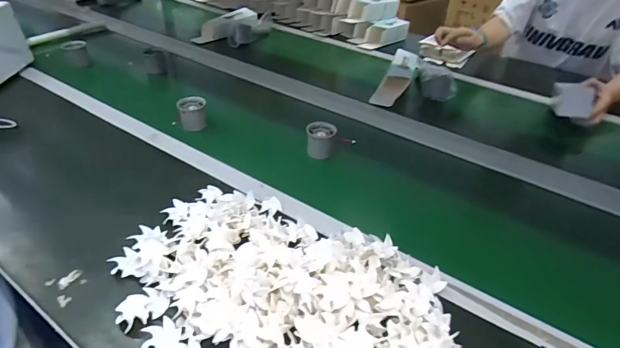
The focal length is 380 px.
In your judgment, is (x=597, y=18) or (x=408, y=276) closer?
(x=408, y=276)

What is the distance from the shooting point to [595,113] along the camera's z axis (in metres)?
0.807

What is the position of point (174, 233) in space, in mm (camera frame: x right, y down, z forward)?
(-189, 83, 527)

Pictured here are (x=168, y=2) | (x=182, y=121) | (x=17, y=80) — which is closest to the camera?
(x=182, y=121)

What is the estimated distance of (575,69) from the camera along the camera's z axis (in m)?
1.154

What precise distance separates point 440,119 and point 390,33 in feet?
1.320

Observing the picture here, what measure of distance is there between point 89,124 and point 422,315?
712 millimetres

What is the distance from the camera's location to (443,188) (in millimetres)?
800

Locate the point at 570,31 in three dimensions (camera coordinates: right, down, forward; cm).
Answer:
(76.9, -42.3, 111.5)

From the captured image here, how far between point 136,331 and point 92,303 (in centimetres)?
7.9

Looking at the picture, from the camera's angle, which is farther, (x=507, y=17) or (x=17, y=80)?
(x=507, y=17)

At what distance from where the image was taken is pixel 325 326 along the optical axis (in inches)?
16.12

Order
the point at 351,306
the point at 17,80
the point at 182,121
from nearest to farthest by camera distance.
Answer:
the point at 351,306, the point at 182,121, the point at 17,80

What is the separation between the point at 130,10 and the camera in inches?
57.61

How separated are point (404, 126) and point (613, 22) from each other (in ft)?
2.386

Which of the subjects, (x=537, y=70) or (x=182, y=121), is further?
(x=537, y=70)

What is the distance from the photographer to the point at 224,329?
1.323 ft

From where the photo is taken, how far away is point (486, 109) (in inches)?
47.16

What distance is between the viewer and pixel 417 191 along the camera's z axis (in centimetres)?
83.5

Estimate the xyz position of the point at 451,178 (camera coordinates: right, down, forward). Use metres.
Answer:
(0.293, 0.009, 0.783)

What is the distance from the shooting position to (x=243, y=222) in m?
0.511

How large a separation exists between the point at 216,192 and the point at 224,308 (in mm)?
228

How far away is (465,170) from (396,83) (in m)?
0.319
